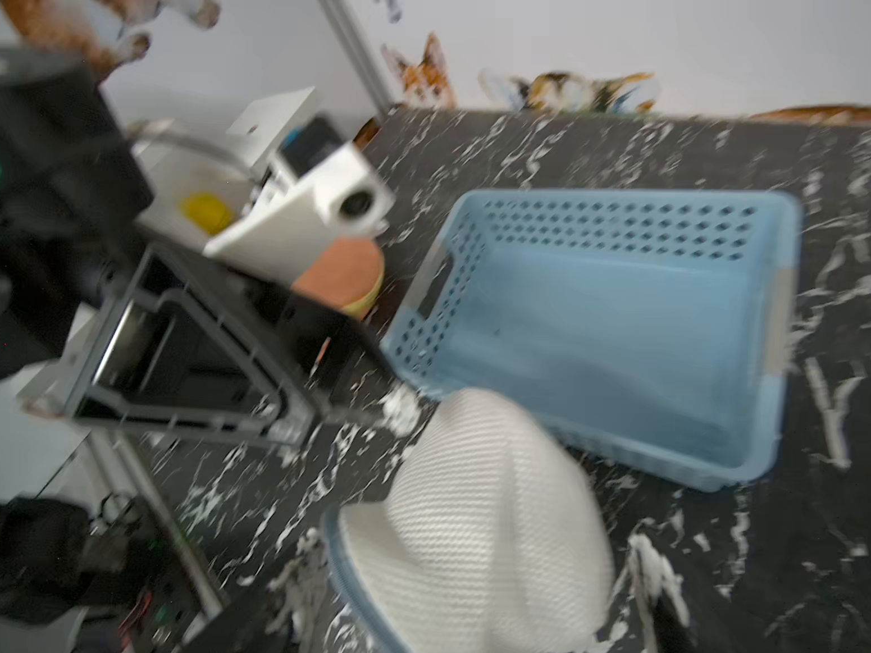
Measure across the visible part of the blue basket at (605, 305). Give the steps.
Physical span ≈ 29.9 cm
Edge pixels: (401, 306), (785, 346)
Apparent span = √((785 − 401)² + (346 − 306)²) = 386 px
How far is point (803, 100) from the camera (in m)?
0.429
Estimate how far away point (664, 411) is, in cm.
31.8
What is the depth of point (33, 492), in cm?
57.5
